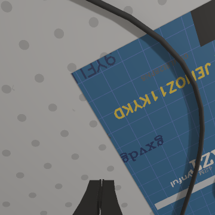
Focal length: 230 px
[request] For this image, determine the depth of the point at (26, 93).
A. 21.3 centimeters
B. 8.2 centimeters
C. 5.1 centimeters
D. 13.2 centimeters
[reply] A. 21.3 centimeters
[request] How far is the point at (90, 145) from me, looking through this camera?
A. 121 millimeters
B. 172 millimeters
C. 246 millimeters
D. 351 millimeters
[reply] C. 246 millimeters
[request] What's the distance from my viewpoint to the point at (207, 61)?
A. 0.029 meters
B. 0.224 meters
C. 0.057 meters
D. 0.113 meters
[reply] B. 0.224 meters
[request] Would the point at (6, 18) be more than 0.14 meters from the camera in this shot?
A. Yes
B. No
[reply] A. Yes
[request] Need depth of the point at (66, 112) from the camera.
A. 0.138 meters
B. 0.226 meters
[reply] B. 0.226 meters
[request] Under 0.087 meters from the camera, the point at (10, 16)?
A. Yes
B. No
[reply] B. No
